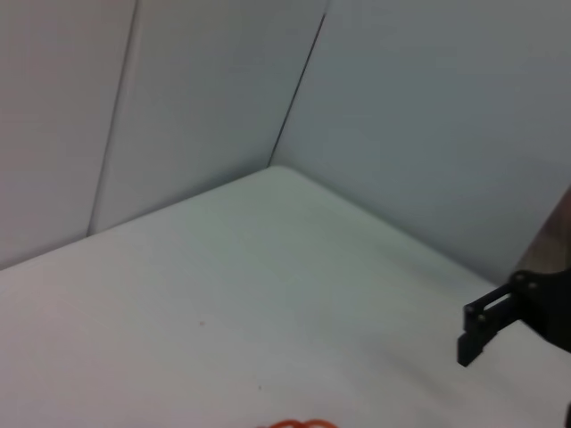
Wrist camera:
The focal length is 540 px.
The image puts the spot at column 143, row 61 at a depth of 0.481 m.
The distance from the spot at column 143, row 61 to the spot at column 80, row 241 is 0.186 m.
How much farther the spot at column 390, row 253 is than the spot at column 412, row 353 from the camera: 0.187 m.
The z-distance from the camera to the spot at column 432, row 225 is 0.819 m.
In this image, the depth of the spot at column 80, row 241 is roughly 0.536 m.
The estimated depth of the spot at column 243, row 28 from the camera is 0.602 m.
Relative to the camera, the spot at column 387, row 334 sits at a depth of 0.587 m.
